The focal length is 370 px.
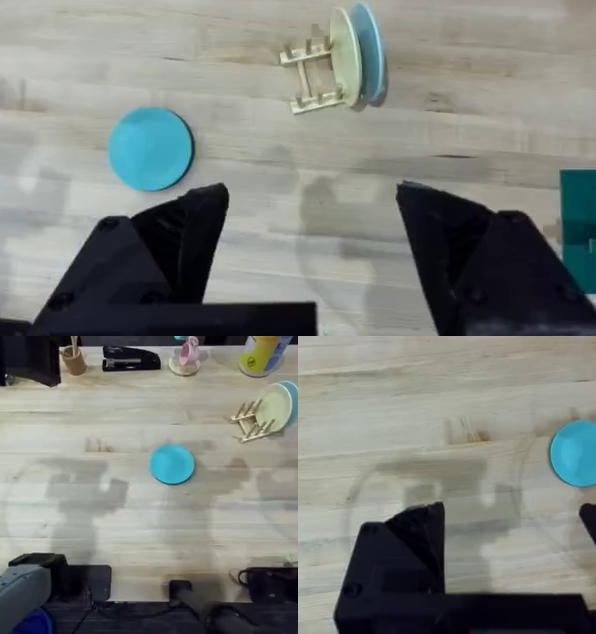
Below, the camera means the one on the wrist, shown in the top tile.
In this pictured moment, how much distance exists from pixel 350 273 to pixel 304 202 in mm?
112

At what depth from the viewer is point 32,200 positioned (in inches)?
21.02

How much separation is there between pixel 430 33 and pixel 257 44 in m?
0.238

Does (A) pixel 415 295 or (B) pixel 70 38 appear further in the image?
(B) pixel 70 38

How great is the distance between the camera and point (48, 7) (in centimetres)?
54.3

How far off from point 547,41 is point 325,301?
0.458m

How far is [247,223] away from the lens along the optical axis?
1.674ft

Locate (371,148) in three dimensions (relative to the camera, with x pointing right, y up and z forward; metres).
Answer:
(0.099, 0.027, 0.501)

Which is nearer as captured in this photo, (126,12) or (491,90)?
(491,90)

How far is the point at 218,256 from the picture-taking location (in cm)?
51.1

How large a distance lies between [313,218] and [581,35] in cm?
43.6

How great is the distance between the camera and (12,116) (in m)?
0.540

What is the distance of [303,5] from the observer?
20.30 inches

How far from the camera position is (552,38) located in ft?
1.606

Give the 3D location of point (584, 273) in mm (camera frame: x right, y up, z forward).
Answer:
(370, -136, 472)

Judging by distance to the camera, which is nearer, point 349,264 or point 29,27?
point 349,264

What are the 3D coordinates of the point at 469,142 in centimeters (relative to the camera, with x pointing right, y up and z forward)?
(22.8, 3.4, 49.2)

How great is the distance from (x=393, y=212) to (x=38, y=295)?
0.500m

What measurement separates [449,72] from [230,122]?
0.999 ft

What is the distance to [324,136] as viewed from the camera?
50.7 cm

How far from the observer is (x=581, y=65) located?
19.10 inches
